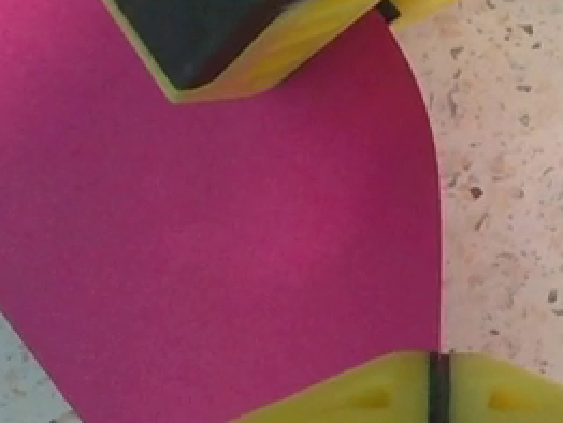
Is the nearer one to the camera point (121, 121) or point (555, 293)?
point (555, 293)

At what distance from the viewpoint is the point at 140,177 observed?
0.17m

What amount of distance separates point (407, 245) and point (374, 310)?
0.042 ft

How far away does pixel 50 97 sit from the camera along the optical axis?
17.3cm

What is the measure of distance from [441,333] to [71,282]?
2.83 inches

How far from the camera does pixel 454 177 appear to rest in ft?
0.49

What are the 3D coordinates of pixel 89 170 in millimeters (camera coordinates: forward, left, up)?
(170, 36, 8)

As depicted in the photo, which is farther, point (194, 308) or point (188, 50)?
point (194, 308)

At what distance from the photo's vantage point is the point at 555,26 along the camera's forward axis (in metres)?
0.14

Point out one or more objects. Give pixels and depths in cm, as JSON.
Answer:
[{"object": "paper", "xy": [132, 200], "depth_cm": 16.6}]

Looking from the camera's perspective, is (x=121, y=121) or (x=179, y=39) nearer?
(x=179, y=39)

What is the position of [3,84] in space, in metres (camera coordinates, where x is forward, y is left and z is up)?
(0.177, 0.055, 0.026)

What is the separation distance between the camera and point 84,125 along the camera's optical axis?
0.17 metres

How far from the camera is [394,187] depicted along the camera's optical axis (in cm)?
14.6

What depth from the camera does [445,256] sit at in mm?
149

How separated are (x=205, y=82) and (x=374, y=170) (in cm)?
5.3

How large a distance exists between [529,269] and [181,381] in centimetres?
6.7

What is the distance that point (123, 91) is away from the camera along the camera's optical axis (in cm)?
16.6
